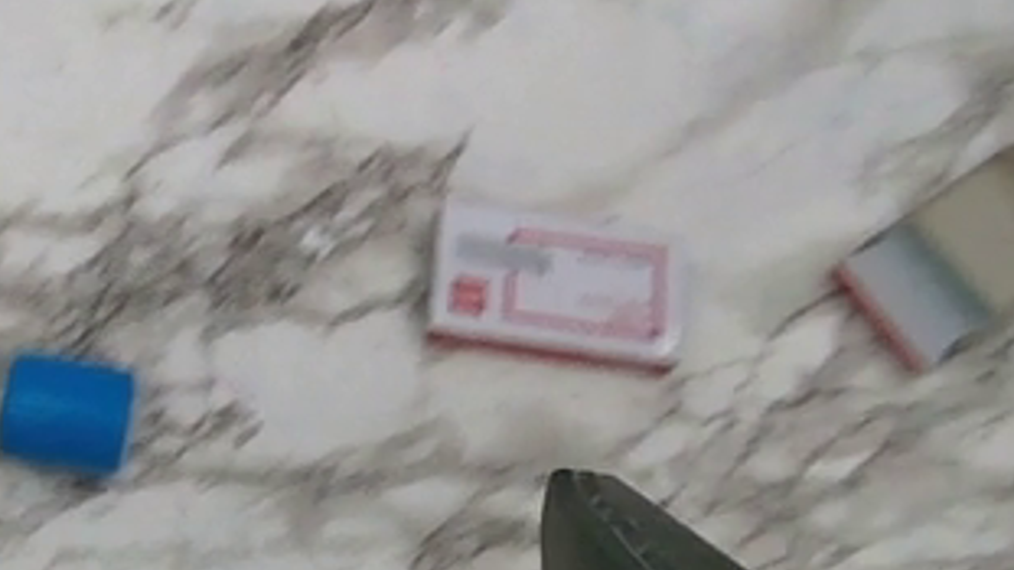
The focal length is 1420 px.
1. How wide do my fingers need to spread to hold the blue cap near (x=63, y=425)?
33 millimeters
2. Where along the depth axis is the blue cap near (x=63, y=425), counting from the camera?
347 millimeters
